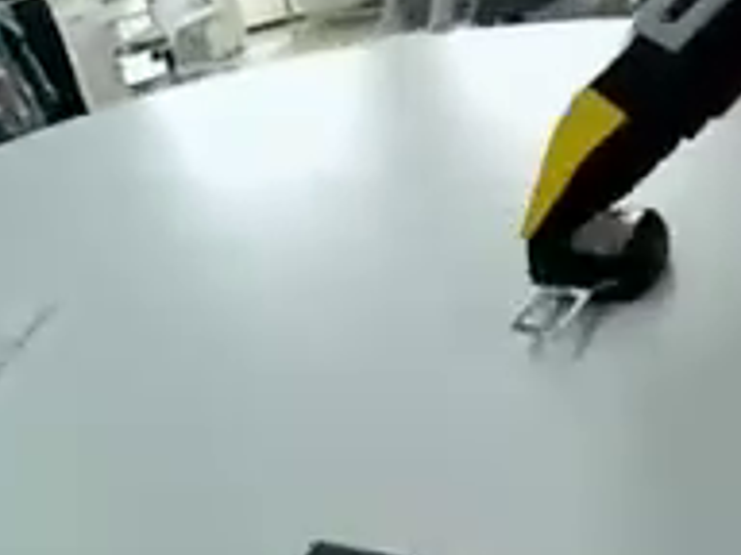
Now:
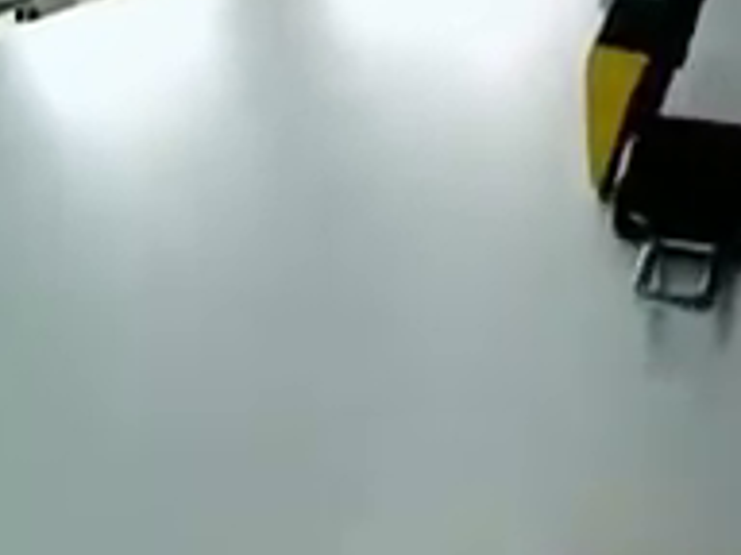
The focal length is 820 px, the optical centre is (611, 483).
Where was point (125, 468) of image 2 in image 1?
[186, 454]
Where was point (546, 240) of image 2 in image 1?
[488, 310]
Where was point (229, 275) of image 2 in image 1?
[274, 329]
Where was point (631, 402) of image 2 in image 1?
[505, 425]
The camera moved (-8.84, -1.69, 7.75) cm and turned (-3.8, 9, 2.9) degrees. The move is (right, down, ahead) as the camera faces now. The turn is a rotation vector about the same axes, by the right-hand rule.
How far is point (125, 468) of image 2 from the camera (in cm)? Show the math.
In image 1: (186, 454)
Lens distortion: too large to triangulate
Depth by eye ≈ 18.8 cm
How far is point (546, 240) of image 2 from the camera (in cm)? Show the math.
In image 1: (488, 310)
Lens distortion: too large to triangulate
Depth by eye ≈ 24.2 cm
